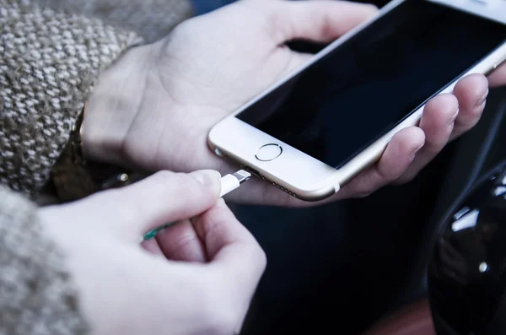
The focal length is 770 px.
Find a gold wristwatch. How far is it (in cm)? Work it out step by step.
Position in the image: (84, 170)
Opposite edges: (57, 159), (128, 184)
Size in the image = √((128 - 57)² + (184 - 159)²) = 75 px
Real size ≈ 3.6 cm
Depth = focal length · real size / size in the image = 770 · 3.6 / 75 = 37.0 cm
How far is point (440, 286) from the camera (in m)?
0.260
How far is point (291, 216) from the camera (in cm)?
41.1
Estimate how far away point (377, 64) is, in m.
0.349
